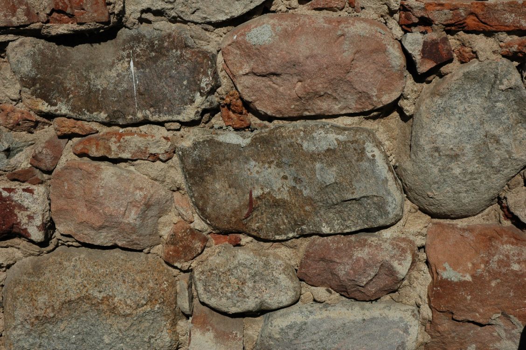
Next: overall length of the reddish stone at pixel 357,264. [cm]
around 21.9 cm
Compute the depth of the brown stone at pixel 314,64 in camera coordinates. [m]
around 1.272 m
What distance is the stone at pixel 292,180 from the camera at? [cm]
around 133.9 cm
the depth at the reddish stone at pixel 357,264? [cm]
around 137.8 cm
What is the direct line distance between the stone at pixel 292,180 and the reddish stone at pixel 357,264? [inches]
around 8.4 in
